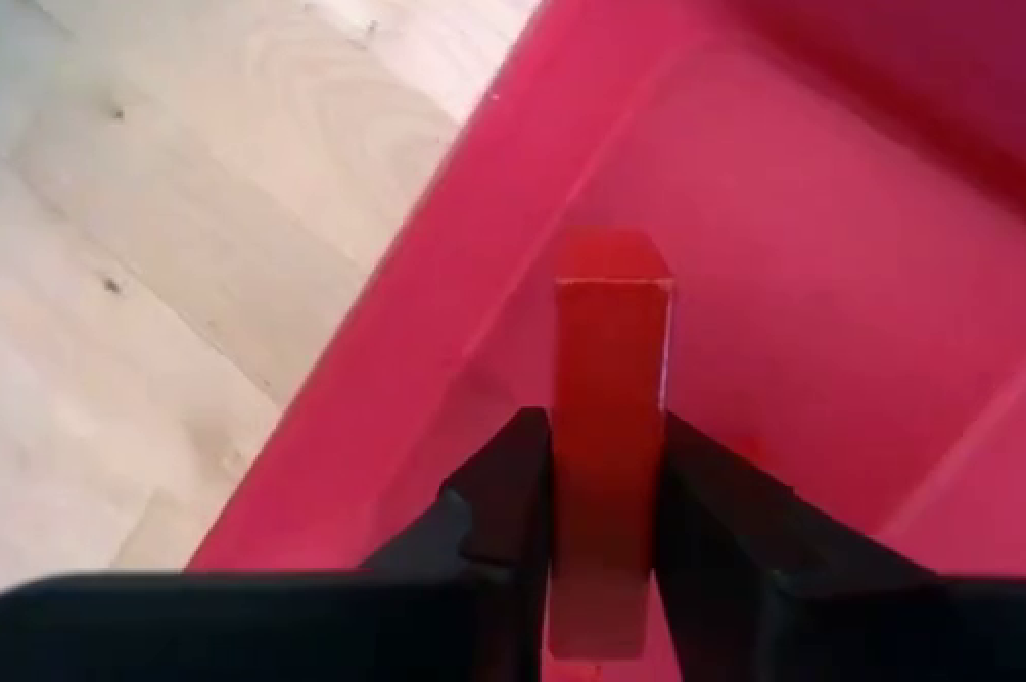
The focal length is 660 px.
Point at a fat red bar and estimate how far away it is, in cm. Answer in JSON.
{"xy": [612, 274], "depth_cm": 7.9}
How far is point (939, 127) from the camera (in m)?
0.134
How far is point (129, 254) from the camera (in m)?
0.194
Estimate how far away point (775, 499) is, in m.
0.073
